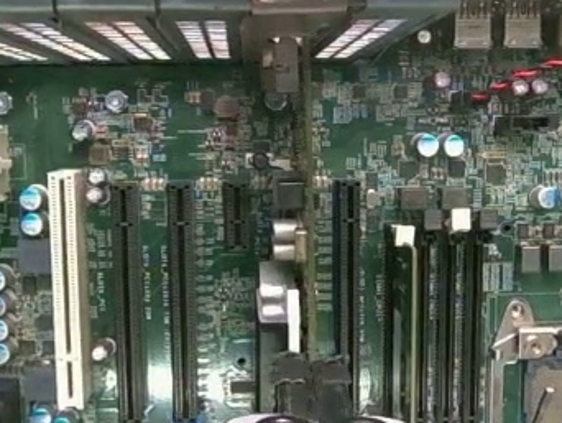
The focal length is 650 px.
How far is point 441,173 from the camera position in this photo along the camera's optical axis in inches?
9.64

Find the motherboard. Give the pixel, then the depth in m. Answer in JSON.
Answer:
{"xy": [193, 135], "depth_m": 0.238}

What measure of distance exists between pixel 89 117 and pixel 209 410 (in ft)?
0.391

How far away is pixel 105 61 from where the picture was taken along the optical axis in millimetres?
224

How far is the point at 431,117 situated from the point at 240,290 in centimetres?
9.7

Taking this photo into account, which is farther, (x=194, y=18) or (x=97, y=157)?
(x=97, y=157)

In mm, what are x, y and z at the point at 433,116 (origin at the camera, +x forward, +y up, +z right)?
(242, 36, 57)

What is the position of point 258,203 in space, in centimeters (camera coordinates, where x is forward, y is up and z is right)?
(24.2, 0.3, -0.8)

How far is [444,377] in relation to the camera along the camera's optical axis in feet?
0.833

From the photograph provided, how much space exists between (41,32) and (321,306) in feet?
0.468

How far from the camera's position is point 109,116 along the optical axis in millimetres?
235

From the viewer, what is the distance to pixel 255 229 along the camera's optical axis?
0.243 meters

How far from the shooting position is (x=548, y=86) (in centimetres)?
24.3

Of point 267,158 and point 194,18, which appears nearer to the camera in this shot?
point 194,18

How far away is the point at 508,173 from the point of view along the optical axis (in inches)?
9.70

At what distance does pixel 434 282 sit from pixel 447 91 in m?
0.072

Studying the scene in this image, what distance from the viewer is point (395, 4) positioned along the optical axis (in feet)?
0.428

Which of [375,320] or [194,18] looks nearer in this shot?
[194,18]
